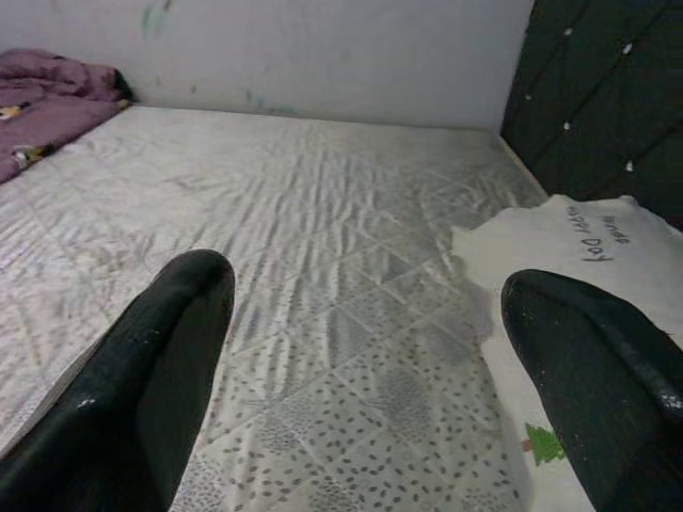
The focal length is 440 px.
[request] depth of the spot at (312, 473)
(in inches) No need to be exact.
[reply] 18 in
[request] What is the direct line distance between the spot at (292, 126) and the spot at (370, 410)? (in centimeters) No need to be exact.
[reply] 105 cm
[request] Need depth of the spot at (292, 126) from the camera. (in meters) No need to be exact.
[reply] 1.38 m
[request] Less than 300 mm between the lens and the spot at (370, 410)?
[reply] no
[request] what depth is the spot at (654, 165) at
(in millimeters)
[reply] 720 mm
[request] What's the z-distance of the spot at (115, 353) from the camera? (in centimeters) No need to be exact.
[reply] 6 cm
